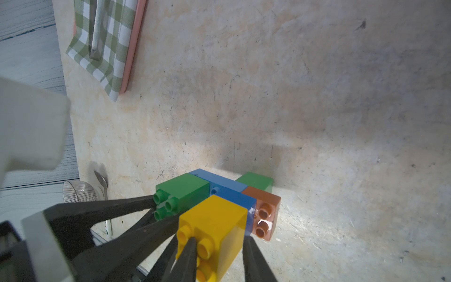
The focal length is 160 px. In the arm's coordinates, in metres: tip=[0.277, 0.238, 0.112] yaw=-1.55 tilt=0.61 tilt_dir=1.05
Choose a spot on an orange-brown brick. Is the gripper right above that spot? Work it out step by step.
Orange-brown brick: pixel (268, 201)
Spot straight below the gripper: (223, 240)
Offset right in the image ≈ 0.015 m
Offset up in the image ≈ 0.010 m
Image right, in the arm's axes = (cos(yaw), sin(yaw)) = (cos(-1.55), sin(-1.55)) = (0.021, -1.000)
Image up, in the arm's axes = (-sin(yaw), cos(yaw)) = (1.000, 0.021)
Move = offset right × image right + offset up × image up = 0.015 × (0.021, -1.000) + 0.010 × (1.000, 0.021) = (0.010, -0.015) m
Target = tip + move = (0.277, 0.238) + (0.010, -0.015) = (0.287, 0.223) m
Length of the move = √(0.010² + (-0.015)²) = 0.018 m
Lined up (within 0.02 m)? 0.018 < 0.02, so yes
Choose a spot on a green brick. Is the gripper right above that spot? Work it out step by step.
Green brick: pixel (185, 190)
Spot straight below the gripper: (223, 240)
Offset right in the image ≈ -0.043 m
Offset up in the image ≈ 0.016 m
Image right, in the arm's axes = (cos(yaw), sin(yaw)) = (cos(-1.55), sin(-1.55)) = (0.021, -1.000)
Image up, in the arm's axes = (-sin(yaw), cos(yaw)) = (1.000, 0.021)
Move = offset right × image right + offset up × image up = -0.043 × (0.021, -1.000) + 0.016 × (1.000, 0.021) = (0.015, 0.043) m
Target = tip + move = (0.277, 0.238) + (0.015, 0.043) = (0.292, 0.281) m
Length of the move = √(0.015² + 0.043²) = 0.046 m
Lined up (within 0.02 m)? 0.046 ≥ 0.02, so no
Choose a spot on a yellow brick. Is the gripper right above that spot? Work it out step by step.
Yellow brick: pixel (213, 221)
Spot straight below the gripper: (223, 240)
Offset right in the image ≈ -0.004 m
Offset up in the image ≈ 0.013 m
Image right, in the arm's axes = (cos(yaw), sin(yaw)) = (cos(-1.55), sin(-1.55)) = (0.021, -1.000)
Image up, in the arm's axes = (-sin(yaw), cos(yaw)) = (1.000, 0.021)
Move = offset right × image right + offset up × image up = -0.004 × (0.021, -1.000) + 0.013 × (1.000, 0.021) = (0.013, 0.004) m
Target = tip + move = (0.277, 0.238) + (0.013, 0.004) = (0.290, 0.242) m
Length of the move = √(0.013² + 0.004²) = 0.014 m
Lined up (within 0.02 m)? 0.014 < 0.02, so yes
